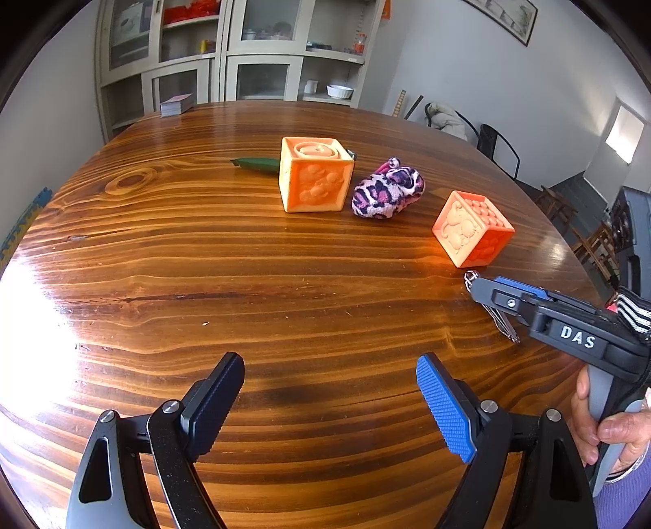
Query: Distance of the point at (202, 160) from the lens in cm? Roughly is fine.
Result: 26 centimeters.
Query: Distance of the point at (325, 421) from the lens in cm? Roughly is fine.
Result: 12 centimeters.
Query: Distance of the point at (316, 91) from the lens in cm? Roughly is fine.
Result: 131 centimeters.
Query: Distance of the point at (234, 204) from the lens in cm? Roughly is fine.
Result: 21 centimeters.
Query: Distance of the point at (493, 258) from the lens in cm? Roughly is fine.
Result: 21 centimeters.
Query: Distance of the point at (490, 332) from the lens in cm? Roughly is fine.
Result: 17 centimeters.
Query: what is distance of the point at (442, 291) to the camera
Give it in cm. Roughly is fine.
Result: 19 centimeters.
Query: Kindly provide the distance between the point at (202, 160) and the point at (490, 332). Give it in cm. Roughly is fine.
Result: 36 centimeters.
